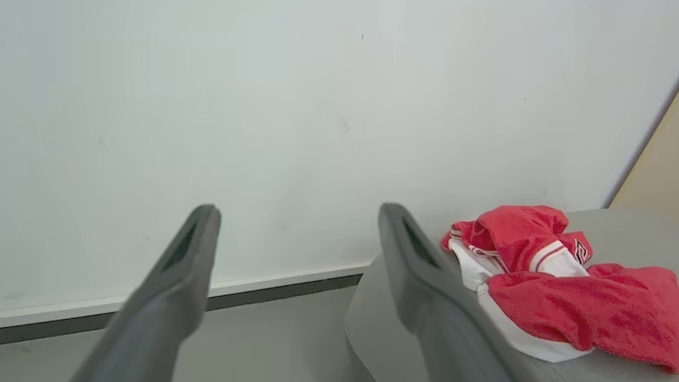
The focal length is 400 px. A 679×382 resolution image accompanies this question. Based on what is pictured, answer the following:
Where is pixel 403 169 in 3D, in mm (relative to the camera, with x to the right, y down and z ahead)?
(146, -49, 940)

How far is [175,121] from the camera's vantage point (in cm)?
59.1

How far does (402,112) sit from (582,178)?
0.962m

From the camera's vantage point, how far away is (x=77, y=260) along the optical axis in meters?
0.607

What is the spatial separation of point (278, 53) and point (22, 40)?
359 mm

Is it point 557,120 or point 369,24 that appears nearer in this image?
point 369,24

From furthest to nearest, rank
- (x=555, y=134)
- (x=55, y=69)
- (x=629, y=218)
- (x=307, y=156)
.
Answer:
(x=555, y=134)
(x=629, y=218)
(x=307, y=156)
(x=55, y=69)

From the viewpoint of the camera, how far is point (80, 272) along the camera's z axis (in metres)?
0.620

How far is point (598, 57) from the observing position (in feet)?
3.792

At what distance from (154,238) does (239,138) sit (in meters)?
0.235

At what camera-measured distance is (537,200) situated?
137.8 centimetres

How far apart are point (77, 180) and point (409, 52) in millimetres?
636

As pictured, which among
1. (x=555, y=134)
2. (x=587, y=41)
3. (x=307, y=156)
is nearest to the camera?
(x=307, y=156)

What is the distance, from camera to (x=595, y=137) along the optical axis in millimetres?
1384

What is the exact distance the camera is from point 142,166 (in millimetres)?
596

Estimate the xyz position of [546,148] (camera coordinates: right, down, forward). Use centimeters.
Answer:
(61.4, -12.7, 124.7)

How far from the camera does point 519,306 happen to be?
50.6cm

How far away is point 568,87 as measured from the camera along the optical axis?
1.151 m

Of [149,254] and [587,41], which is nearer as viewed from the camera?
[149,254]

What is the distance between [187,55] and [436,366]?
587 mm

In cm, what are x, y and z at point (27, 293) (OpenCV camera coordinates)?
(-51.3, 17.1, 58.2)

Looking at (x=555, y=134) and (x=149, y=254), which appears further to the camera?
(x=555, y=134)

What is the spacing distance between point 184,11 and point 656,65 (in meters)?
1.518
